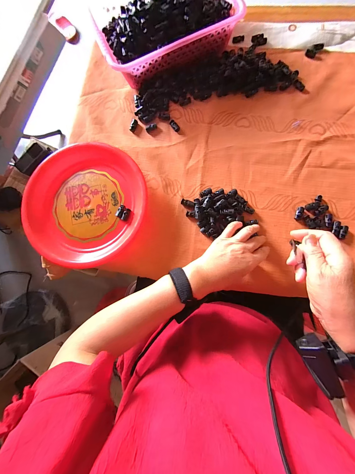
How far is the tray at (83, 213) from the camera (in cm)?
40.1
